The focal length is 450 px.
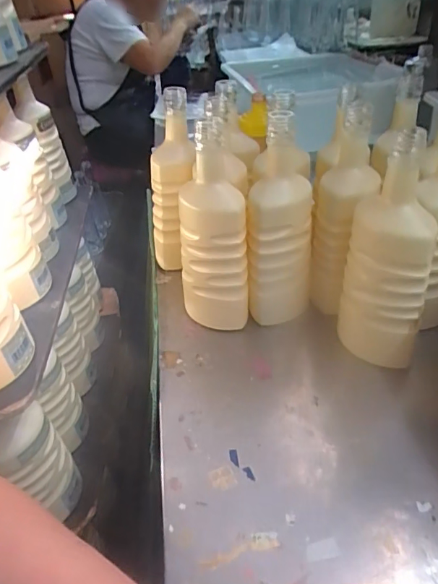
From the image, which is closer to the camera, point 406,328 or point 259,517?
point 259,517

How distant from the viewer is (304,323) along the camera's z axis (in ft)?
1.959

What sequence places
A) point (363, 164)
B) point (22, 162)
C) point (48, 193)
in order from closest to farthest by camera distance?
1. point (363, 164)
2. point (22, 162)
3. point (48, 193)

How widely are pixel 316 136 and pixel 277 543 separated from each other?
85.5 cm

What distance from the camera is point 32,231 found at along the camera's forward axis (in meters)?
0.623

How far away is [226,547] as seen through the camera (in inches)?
14.62

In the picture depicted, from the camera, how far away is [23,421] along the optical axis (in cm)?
56.4

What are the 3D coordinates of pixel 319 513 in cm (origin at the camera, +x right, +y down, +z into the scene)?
(8.6, 19.1, 39.2)

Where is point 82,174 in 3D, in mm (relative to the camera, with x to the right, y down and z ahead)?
(-351, -303, 1172)

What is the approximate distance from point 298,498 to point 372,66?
2.631 ft

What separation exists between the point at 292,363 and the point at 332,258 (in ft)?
0.463

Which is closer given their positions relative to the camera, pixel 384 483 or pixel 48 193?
pixel 384 483

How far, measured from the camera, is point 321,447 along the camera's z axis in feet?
1.472

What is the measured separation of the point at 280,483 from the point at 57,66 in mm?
1581

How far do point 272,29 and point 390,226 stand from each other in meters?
0.648

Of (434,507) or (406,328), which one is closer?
(434,507)

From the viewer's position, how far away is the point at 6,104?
2.154 feet

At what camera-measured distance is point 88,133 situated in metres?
1.450

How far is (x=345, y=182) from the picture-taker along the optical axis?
53.5 cm

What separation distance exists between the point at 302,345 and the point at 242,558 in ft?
0.857

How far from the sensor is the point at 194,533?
383 mm

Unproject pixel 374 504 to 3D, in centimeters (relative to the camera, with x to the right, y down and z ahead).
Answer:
(13.5, 18.5, 39.6)

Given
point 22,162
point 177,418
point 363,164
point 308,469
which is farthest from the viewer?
point 22,162
